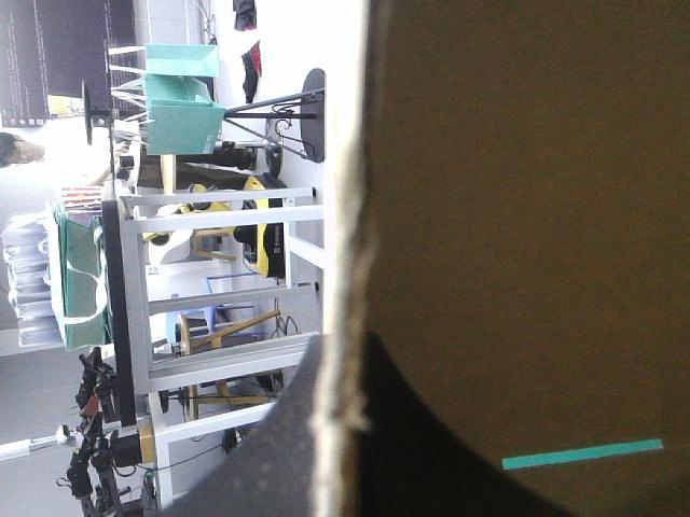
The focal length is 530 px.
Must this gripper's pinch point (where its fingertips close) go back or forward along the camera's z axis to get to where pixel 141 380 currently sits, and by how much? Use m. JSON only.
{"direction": "forward", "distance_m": 1.805}

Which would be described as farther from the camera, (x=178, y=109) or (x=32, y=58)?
(x=32, y=58)

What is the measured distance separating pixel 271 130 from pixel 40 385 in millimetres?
2731

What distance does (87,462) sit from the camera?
1.898m

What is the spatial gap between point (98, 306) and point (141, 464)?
606 millimetres

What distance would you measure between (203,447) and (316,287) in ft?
4.331

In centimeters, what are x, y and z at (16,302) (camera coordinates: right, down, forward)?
(-136.2, 29.6, 226.6)

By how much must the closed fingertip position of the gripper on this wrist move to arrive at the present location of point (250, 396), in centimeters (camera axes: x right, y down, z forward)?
(-63.0, 112.3, 361.7)

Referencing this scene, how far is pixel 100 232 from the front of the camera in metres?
1.927

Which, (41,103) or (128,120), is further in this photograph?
(41,103)

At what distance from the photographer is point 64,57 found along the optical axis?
4539 millimetres

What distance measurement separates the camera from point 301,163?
346.9cm

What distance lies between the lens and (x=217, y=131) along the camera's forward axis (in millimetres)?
3002

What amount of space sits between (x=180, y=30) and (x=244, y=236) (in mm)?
2432

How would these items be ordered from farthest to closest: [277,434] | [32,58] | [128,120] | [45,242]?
[32,58] → [128,120] → [45,242] → [277,434]

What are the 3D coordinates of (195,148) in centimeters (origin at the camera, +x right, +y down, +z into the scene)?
(-82.0, -47.6, 302.3)

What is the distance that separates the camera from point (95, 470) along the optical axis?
1910 mm

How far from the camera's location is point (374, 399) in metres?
0.087

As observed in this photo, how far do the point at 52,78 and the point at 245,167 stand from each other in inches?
77.47

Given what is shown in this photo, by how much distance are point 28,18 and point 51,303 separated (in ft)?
10.511

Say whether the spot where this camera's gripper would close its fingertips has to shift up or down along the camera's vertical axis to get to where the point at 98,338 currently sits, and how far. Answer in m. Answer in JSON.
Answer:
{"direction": "down", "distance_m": 0.357}

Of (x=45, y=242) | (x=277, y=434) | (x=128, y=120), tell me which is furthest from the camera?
(x=128, y=120)

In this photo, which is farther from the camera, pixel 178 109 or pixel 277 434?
pixel 178 109

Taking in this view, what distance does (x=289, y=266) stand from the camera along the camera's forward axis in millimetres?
3427

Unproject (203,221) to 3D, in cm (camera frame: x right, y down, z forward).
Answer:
(-50.8, -4.0, 197.0)

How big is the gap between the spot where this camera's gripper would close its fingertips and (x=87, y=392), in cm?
269.5

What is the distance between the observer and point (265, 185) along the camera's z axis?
12.685 feet
